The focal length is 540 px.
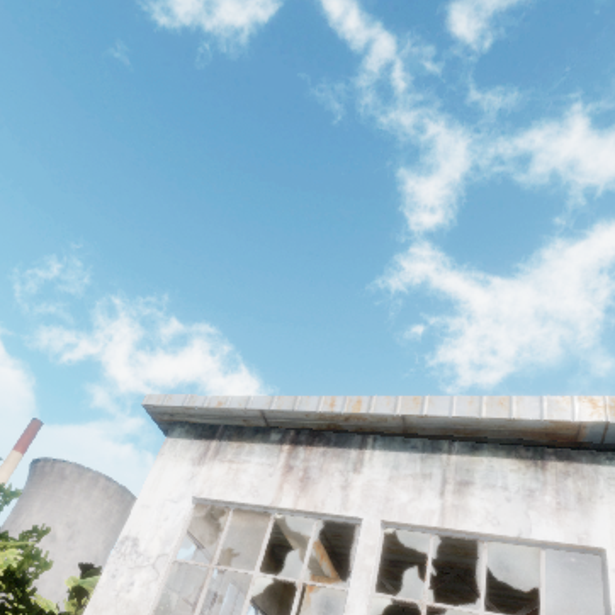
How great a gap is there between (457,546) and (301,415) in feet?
22.0

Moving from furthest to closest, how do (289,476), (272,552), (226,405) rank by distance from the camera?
1. (272,552)
2. (226,405)
3. (289,476)

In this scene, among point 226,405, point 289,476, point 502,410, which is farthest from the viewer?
point 226,405

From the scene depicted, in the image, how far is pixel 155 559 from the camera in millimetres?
10147

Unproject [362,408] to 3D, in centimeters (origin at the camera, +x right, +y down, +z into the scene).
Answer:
(114, 217, 1096)

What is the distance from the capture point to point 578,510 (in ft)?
29.5

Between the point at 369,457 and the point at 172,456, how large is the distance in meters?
4.55

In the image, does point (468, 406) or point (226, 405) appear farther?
point (226, 405)

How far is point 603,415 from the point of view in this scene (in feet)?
31.4

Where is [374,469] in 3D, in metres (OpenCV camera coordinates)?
(1.35, 3.34, 10.52)

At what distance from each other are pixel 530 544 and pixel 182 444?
7.59m

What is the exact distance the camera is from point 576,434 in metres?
9.86

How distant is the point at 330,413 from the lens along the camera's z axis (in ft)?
36.6

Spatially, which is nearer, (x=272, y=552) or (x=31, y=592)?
(x=31, y=592)

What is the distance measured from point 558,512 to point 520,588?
328 inches

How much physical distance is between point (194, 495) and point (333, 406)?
11.6ft

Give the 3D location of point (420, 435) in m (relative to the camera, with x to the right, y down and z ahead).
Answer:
(2.35, 2.75, 10.98)

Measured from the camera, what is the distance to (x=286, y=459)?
11211 mm

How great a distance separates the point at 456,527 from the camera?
30.4ft

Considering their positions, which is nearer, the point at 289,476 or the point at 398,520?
the point at 398,520

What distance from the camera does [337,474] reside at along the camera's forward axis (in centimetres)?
1064

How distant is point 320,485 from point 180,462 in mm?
3360

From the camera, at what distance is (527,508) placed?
9213 mm
